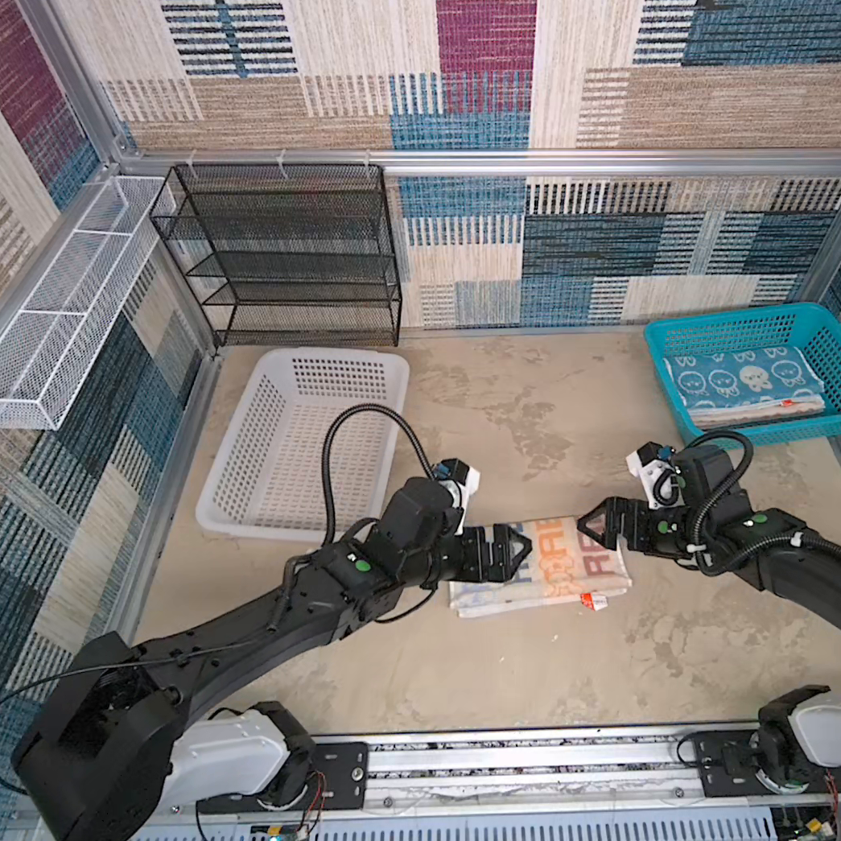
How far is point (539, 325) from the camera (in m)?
1.271
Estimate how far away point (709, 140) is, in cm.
96.3
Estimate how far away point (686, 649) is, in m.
0.844
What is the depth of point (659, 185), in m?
1.027
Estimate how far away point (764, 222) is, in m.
1.084
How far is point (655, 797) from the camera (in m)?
0.741
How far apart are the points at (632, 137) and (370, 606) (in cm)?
78.7
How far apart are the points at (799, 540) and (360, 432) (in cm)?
70.8
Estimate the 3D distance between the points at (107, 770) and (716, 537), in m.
0.574
